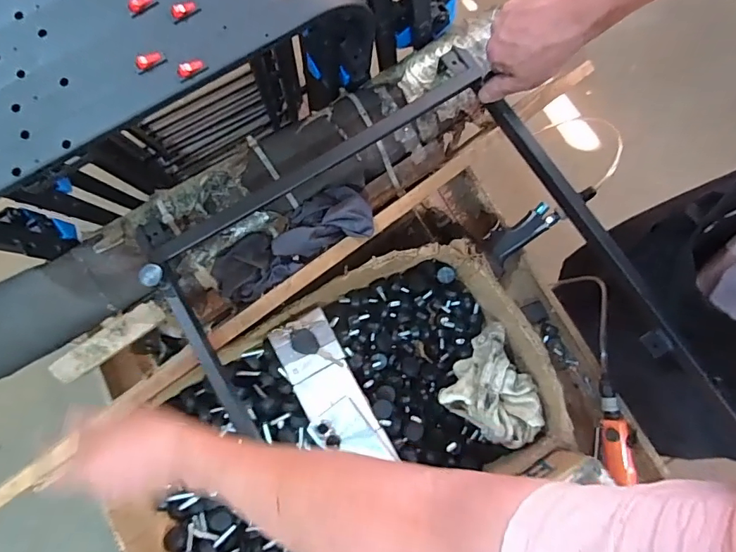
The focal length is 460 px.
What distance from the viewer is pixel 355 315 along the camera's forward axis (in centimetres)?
69.2

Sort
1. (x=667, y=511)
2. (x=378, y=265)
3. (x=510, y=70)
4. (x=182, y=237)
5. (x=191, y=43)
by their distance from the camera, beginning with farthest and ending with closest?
1. (x=378, y=265)
2. (x=182, y=237)
3. (x=510, y=70)
4. (x=191, y=43)
5. (x=667, y=511)

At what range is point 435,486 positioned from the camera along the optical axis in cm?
33.9

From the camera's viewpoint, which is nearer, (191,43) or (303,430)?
(191,43)

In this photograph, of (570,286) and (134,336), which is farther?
(570,286)

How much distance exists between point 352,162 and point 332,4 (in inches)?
7.75

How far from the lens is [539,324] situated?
78.8 centimetres

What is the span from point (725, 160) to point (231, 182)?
201.4 centimetres

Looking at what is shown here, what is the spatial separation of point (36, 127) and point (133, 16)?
0.463ft

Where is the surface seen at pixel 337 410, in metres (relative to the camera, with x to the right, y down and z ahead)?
(-0.044, 0.191, 0.649)

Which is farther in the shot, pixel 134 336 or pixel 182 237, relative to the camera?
pixel 134 336

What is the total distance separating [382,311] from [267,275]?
0.639 ft

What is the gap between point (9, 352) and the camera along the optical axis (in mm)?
606

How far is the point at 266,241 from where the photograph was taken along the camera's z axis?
2.015ft

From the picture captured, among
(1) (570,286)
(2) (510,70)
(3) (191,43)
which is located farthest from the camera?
(1) (570,286)

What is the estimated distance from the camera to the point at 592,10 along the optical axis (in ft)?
1.428

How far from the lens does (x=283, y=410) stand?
2.246 feet

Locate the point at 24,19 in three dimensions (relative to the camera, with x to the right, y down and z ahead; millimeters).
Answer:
(-337, -252, 450)

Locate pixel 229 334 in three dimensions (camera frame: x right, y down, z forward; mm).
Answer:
(-174, 73, 574)

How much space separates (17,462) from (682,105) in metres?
2.525

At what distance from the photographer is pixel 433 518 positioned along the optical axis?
12.61 inches

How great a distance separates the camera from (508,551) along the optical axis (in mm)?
266

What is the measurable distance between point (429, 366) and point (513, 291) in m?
0.222
